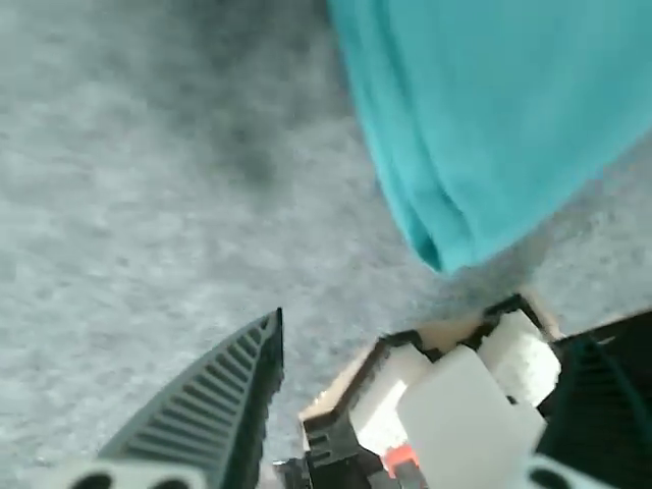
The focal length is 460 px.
point [569, 322] further than 100 millimetres from cam
Write 1 for yes and 0 for no.

1

Estimate the camera's range to point [374, 241]. [mm] Just the number.

166

Is point [393, 418] less than 92 millimetres away from where the picture was taken? Write 1 for yes and 0 for no.

0

need distance point [609, 232] to point [374, 241]
[mm] Just the number.

109

what depth is point [336, 333] at
[mm] Just the number.

191

Checking: how far is point [441, 291] from point [431, 281] in mm? Just the number.

9

